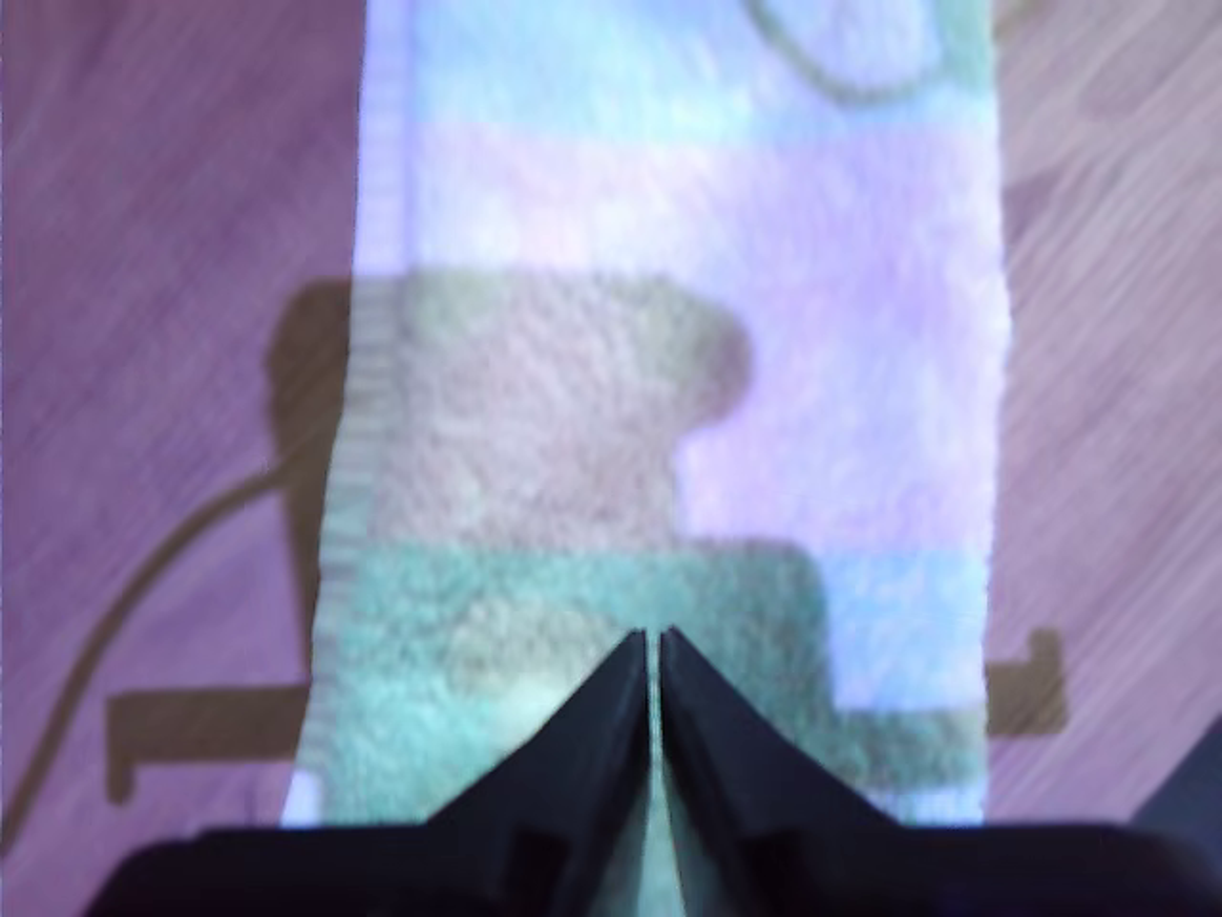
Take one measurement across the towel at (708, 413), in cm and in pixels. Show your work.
Actual size ≈ 12.8 cm
Endpoints: (342, 413), (997, 413)
Size in the image = 997 - 342 = 655 px
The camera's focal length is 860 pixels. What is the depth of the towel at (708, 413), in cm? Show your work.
Depth = focal length × actual size / size in the image = 860 × 12.8 / 655 = 16.8 cm
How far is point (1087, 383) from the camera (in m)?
0.177
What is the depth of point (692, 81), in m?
0.171
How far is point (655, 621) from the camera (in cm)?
15.2
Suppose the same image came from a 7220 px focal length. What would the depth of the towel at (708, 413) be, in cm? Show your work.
Depth = focal length × actual size / size in the image = 7220 × 12.8 / 655 = 141.1 cm
